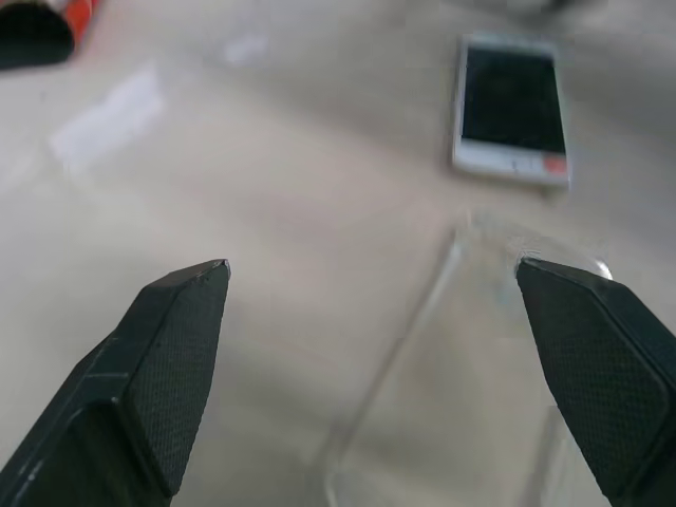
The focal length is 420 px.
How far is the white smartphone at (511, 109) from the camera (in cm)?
21.0
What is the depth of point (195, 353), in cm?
7.9
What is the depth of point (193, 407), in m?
0.076
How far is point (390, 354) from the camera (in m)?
0.143
